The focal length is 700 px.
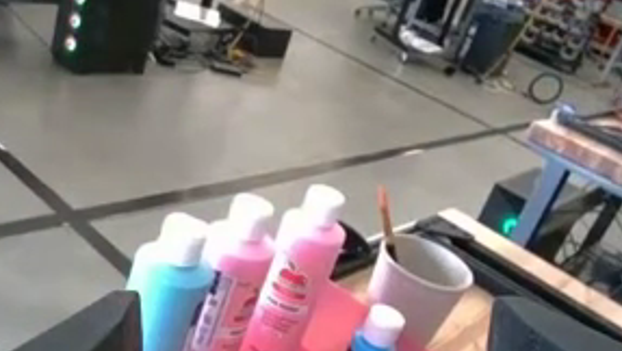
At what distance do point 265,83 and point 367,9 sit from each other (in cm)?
197.2

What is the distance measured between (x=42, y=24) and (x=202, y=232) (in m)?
4.02

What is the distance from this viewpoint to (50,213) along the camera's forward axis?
2293mm

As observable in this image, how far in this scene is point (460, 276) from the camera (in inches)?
24.66

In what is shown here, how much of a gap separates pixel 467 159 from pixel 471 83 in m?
1.57

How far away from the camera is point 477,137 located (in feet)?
15.77

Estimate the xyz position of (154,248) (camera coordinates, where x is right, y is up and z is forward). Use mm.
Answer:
(-95, -44, 416)

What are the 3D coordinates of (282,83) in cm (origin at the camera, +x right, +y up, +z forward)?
(-19.1, 58.1, 452.0)

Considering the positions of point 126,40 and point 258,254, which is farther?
point 126,40

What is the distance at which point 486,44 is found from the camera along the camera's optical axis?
5.53 metres

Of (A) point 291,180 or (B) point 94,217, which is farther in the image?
(A) point 291,180

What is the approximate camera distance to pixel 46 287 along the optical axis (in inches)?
75.96

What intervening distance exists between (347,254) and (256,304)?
9.56 inches

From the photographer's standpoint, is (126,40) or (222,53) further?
(222,53)

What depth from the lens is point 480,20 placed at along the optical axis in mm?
5454

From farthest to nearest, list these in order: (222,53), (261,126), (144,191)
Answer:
(222,53) → (261,126) → (144,191)

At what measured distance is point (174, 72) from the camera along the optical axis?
13.297 feet

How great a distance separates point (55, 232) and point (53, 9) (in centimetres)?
257.3

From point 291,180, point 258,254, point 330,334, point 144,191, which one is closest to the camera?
point 258,254

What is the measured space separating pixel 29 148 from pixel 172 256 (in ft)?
8.14

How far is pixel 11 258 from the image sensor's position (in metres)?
1.99

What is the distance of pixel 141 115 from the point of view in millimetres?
3335

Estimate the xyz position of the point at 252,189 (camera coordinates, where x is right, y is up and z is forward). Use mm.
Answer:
(-255, -63, 2988)
